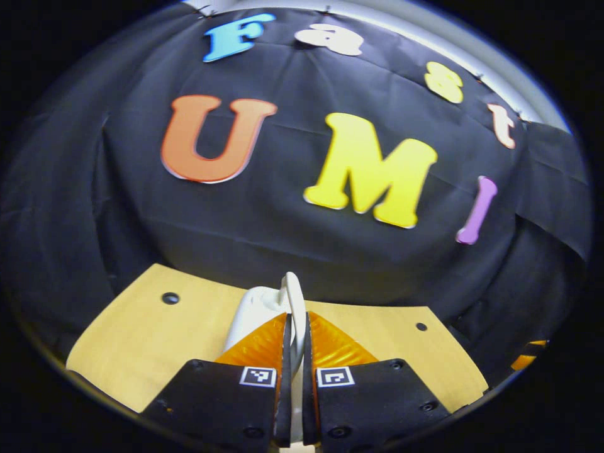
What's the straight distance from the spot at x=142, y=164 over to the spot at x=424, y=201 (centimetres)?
Roughly 82.9cm.
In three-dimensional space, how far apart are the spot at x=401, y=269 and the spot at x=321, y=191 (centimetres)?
Somewhere around 38.1cm.
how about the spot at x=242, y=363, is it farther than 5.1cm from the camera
yep
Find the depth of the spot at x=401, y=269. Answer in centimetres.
About 57.1cm from the camera.
